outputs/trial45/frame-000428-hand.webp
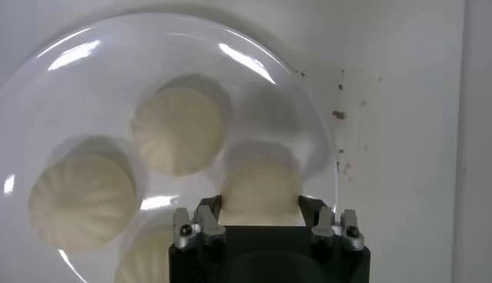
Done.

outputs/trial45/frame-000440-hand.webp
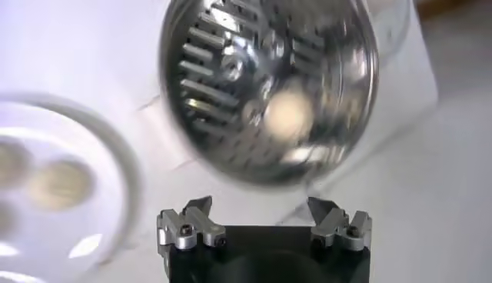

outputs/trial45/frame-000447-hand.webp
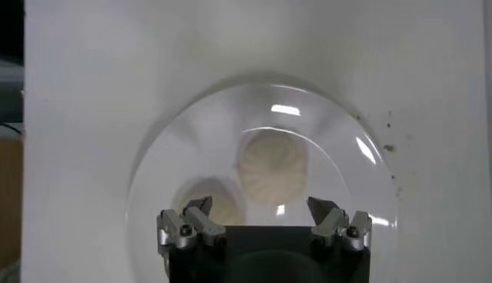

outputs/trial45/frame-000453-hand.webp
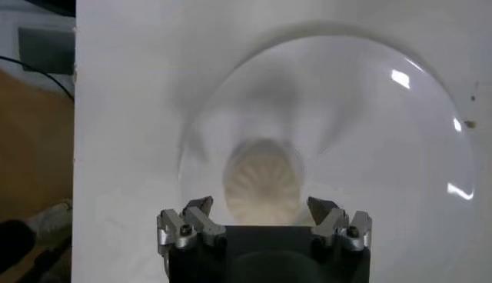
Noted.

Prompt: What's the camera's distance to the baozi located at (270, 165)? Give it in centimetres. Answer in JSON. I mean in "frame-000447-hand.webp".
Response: {"answer_cm": 30.8}

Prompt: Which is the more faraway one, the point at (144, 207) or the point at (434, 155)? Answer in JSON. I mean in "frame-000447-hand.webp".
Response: {"answer": "point at (434, 155)"}

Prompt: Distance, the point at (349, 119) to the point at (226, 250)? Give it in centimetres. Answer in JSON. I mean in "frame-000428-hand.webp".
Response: {"answer_cm": 19.9}

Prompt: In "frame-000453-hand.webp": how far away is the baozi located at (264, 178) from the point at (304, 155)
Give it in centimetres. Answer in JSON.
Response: {"answer_cm": 5.2}

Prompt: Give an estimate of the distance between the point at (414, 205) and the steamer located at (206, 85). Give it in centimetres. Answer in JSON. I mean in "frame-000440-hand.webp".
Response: {"answer_cm": 44.7}

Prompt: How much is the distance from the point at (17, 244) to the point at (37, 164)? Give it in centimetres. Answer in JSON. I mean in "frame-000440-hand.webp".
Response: {"answer_cm": 13.8}

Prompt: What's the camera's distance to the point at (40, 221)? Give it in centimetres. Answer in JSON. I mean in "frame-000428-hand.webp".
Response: {"answer_cm": 20.0}

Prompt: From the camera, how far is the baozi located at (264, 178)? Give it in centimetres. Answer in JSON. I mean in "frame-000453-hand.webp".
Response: {"answer_cm": 27.9}

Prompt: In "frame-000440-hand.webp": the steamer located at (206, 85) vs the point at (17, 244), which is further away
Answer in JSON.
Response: {"answer": "point at (17, 244)"}

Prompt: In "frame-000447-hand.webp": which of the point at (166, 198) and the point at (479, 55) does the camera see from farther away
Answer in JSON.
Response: {"answer": "point at (479, 55)"}

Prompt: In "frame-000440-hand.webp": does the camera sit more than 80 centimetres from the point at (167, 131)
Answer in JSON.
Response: {"answer": false}

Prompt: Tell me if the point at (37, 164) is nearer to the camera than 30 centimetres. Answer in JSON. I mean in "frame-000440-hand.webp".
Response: {"answer": false}

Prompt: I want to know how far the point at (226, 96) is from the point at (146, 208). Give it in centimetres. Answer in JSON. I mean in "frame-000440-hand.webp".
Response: {"answer_cm": 27.8}

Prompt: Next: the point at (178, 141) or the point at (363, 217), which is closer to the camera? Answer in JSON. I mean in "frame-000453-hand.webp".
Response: {"answer": "point at (363, 217)"}

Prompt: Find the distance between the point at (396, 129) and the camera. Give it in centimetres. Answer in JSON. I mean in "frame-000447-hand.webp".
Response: {"answer_cm": 33.0}

